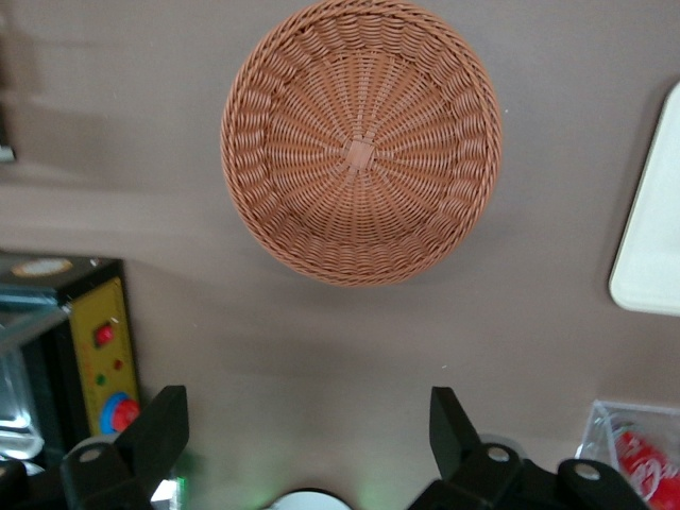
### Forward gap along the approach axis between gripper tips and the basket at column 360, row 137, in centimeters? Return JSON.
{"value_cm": 32.8}

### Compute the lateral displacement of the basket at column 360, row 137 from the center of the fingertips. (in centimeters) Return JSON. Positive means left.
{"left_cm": -3.4}

